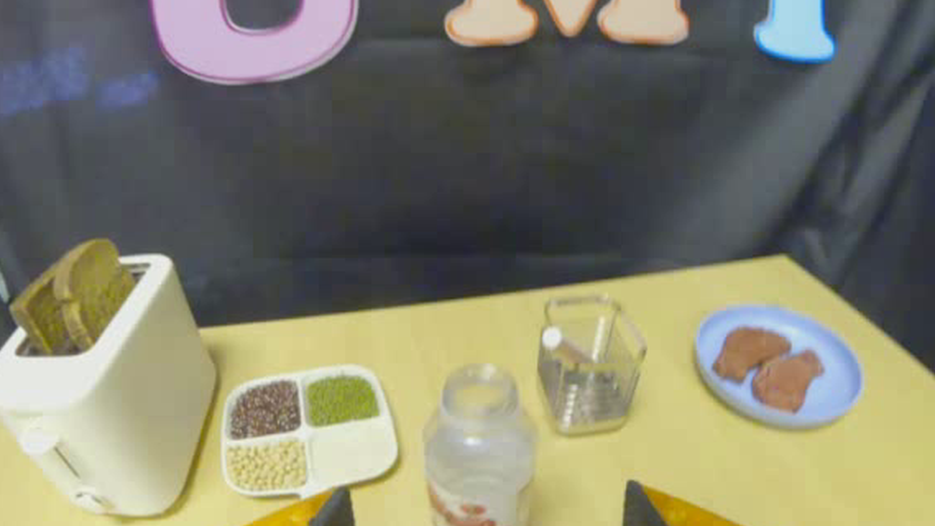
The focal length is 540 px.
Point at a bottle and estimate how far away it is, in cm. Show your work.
Location: (479, 492)
Edge pixels: (426, 478), (533, 478)
Size in the image = 533 - 426 = 107 px
Physical size ~ 5.6 cm
Depth = focal length * physical size / size in the image = 540 * 5.6 / 107 = 28.3 cm
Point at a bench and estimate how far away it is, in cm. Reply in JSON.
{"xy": [917, 485], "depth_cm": 37.5}
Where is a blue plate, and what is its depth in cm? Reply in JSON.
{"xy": [835, 364], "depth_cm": 52.4}
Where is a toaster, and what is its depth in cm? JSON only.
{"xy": [99, 385], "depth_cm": 27.7}
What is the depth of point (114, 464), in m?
0.292
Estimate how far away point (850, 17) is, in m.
0.666
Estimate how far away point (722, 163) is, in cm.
77.1
